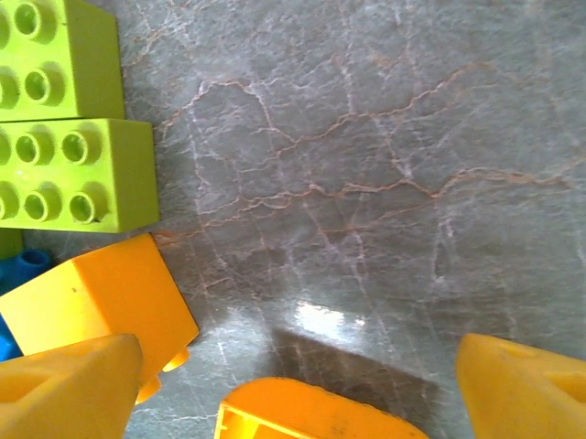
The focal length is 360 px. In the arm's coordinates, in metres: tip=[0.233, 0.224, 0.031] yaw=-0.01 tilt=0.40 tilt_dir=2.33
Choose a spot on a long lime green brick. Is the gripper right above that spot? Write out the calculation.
Long lime green brick: at (80, 176)
Going straight down, the gripper lands at: (314, 321)
Offset right in the image ≈ -0.061 m
Offset up in the image ≈ 0.045 m
Image right, in the arm's axes = (cos(yaw), sin(yaw)) = (cos(-0.01), sin(-0.01)) = (1.000, -0.010)
Image up, in the arm's axes = (-sin(yaw), cos(yaw)) = (0.010, 1.000)
Move = offset right × image right + offset up × image up = -0.061 × (1.000, -0.010) + 0.045 × (0.010, 1.000) = (-0.061, 0.046) m
Goal = tip + move = (0.233, 0.224) + (-0.061, 0.046) = (0.172, 0.270) m
Distance to move = √((-0.061)² + 0.046²) = 0.076 m
Lined up (within 0.02 m)? 0.076 ≥ 0.02, so no
